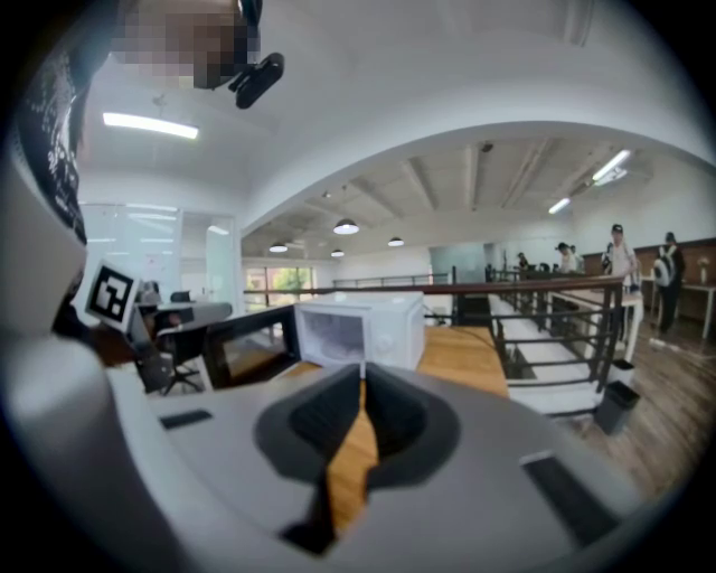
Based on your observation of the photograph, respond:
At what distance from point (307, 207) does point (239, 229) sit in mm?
2260

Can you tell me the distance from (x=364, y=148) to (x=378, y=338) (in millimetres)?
1592

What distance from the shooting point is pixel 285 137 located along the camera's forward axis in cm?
193.4

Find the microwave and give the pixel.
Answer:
[358,326]

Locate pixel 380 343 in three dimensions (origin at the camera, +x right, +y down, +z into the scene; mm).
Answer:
(47, 149, 398)

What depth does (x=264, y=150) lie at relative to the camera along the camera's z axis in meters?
2.28

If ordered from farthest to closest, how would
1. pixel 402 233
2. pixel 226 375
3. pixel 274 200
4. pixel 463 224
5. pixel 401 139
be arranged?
pixel 402 233 → pixel 463 224 → pixel 274 200 → pixel 401 139 → pixel 226 375

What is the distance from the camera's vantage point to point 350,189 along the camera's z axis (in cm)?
387.3

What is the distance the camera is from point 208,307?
166mm

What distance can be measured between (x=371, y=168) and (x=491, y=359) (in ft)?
5.46

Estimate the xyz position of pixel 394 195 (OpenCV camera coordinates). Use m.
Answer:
(0.906, -2.429, 4.347)

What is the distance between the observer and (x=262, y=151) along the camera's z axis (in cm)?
232.0

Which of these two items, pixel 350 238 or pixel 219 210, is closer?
pixel 219 210

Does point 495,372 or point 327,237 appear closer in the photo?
point 495,372

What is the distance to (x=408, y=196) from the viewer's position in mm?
4375

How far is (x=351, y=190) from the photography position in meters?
3.93

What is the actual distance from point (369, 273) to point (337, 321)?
5210 millimetres

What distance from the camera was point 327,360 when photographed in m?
0.57
